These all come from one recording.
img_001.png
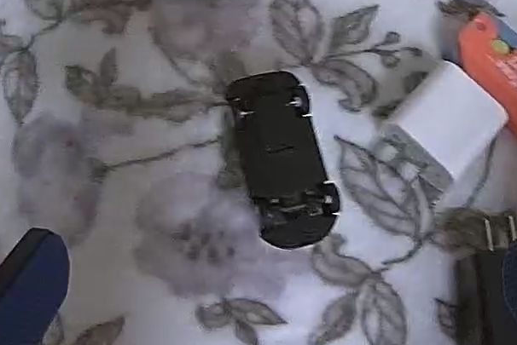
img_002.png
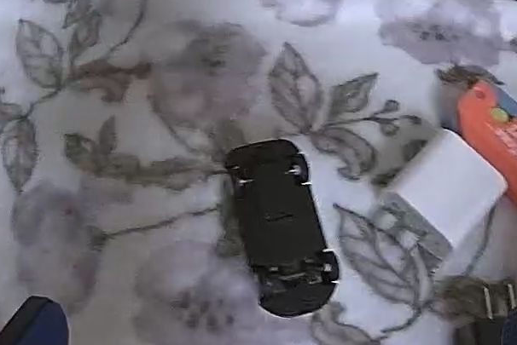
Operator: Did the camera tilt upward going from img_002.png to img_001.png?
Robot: No.
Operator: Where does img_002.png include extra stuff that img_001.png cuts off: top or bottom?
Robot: Top.
